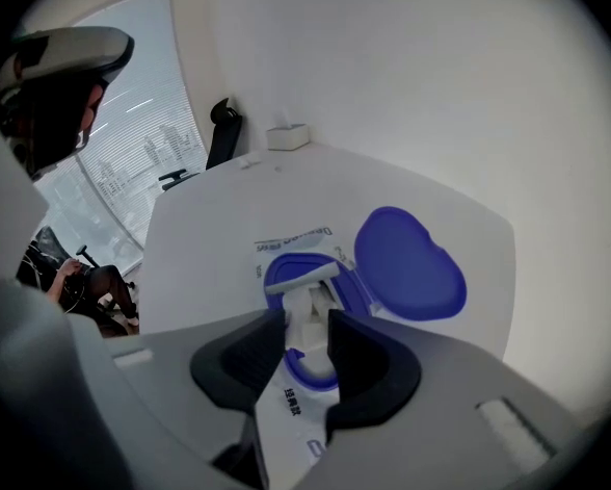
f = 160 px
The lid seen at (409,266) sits 109mm from the camera.
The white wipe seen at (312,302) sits 109mm from the camera.
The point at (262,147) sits 839mm from the camera.
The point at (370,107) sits 285mm from the camera.
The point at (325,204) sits 246mm from the camera.
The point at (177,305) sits 155mm from the camera.
